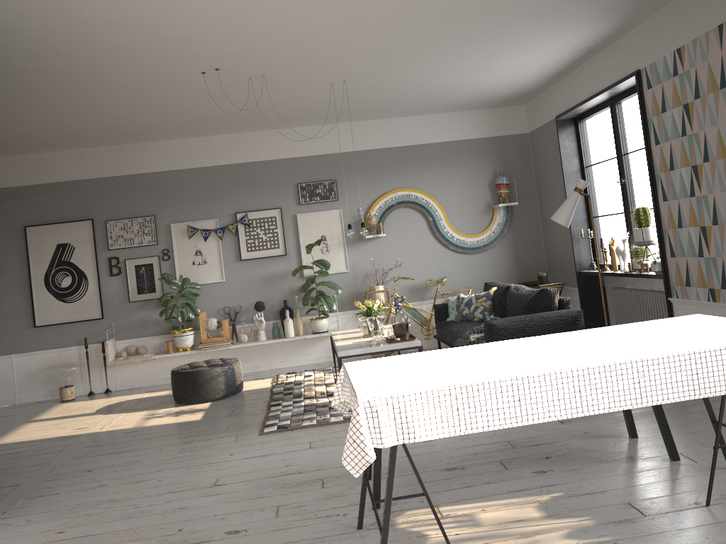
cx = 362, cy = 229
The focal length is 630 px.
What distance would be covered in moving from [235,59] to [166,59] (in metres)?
0.54

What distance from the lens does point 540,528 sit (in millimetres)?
2781

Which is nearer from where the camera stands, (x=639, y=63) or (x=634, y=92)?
(x=639, y=63)

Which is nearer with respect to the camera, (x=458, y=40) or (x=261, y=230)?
(x=458, y=40)

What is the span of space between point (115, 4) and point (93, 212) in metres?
4.46

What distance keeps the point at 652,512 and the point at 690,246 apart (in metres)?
2.93

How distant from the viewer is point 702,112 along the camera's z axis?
479 centimetres

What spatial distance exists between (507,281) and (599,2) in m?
4.16

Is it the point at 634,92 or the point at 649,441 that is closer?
the point at 649,441

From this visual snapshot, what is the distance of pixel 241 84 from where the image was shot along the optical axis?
19.2ft

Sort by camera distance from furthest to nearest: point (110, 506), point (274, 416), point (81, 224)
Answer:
point (81, 224) → point (274, 416) → point (110, 506)

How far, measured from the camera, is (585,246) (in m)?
7.29

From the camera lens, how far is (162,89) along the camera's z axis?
18.7ft

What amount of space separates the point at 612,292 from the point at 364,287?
2950 millimetres

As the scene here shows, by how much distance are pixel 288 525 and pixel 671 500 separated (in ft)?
6.00

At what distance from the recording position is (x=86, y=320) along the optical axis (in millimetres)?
7637

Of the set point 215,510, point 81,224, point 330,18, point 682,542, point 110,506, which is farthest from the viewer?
point 81,224

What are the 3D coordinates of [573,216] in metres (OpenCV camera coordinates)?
(2.45, -0.15, 7.29)

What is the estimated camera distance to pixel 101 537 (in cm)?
326

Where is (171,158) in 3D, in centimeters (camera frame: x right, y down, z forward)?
(-240, -89, 787)

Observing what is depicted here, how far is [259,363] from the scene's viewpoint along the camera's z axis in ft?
25.7

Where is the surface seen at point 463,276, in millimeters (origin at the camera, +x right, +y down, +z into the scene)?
(1301, 615, 8132)

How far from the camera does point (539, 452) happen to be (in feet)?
12.2
